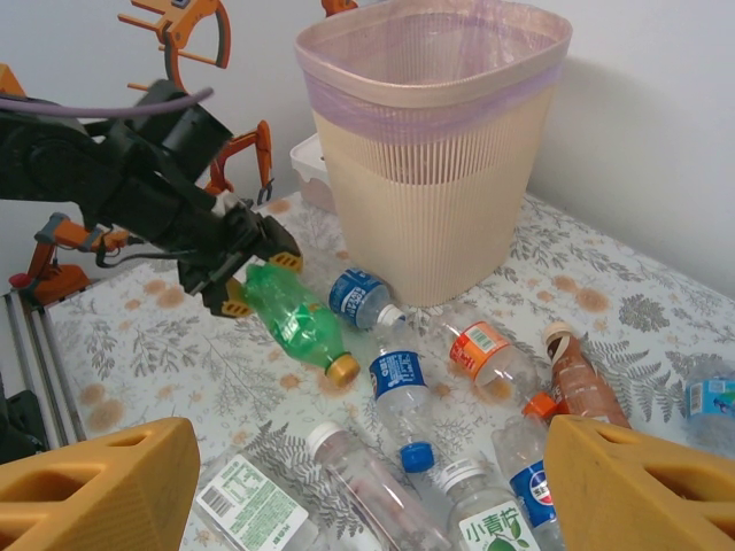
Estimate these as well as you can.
In this view, is the bin located at (x=432, y=91) located to the left of the fingertips? Reply YES or NO.
NO
In terms of the image's left and right, which way does the bin located at (x=432, y=91) go to reach the bottle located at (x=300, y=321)?
left
To drag the bottle across to the bin located at (x=432, y=91), does it go up or down in the image?
up
